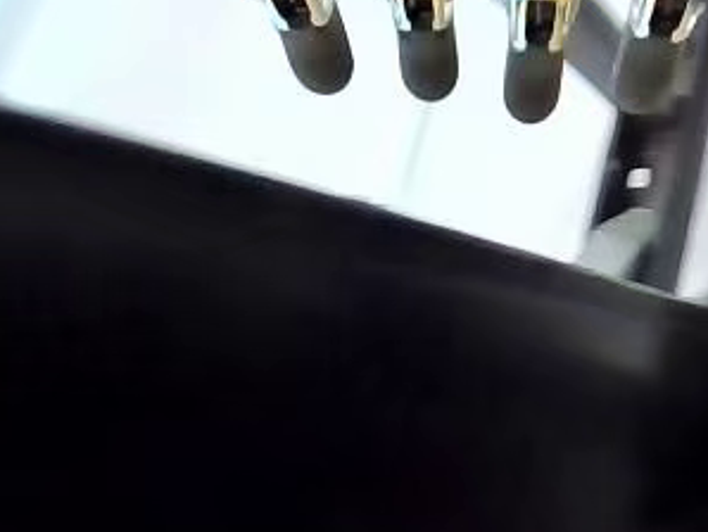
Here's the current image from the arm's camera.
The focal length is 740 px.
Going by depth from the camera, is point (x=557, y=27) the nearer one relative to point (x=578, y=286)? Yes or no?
no
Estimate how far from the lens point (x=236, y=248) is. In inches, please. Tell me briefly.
About 2.0 inches.
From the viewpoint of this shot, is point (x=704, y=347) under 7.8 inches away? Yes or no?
yes
